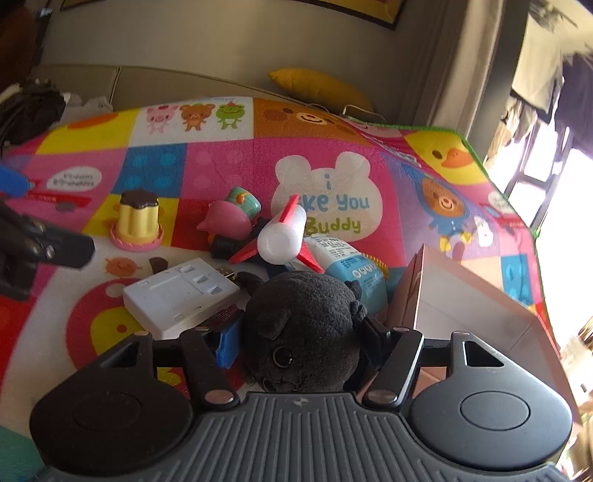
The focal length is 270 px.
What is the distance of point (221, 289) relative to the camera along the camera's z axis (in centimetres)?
19.5

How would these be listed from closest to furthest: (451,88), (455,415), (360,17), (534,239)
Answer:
1. (455,415)
2. (534,239)
3. (451,88)
4. (360,17)

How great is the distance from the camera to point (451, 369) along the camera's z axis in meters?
0.065

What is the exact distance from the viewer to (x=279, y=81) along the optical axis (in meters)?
0.868

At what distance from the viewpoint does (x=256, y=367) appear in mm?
117

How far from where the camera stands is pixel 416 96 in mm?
719

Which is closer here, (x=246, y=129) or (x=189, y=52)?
(x=246, y=129)

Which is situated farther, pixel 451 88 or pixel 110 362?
pixel 451 88

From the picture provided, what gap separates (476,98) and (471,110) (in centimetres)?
3.7

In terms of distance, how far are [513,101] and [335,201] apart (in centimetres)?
216.2

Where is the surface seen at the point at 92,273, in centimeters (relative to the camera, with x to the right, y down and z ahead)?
(-16.2, 1.8, 17.2)

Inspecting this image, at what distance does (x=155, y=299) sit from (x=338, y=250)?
0.160 metres

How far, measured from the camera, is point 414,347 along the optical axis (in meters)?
0.079

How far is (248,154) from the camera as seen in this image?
1.194 ft

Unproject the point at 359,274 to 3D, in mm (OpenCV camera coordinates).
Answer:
(50, 20, 231)

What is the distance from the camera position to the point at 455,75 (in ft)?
1.651

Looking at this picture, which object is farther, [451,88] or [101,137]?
[451,88]

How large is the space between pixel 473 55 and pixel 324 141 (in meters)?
0.527

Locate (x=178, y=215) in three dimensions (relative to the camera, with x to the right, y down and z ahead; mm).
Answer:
(-139, -40, 295)

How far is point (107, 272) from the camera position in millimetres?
181

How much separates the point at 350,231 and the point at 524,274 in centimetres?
36.0

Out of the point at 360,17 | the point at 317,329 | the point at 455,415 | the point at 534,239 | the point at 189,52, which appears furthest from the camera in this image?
the point at 189,52

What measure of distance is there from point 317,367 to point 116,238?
0.696ft
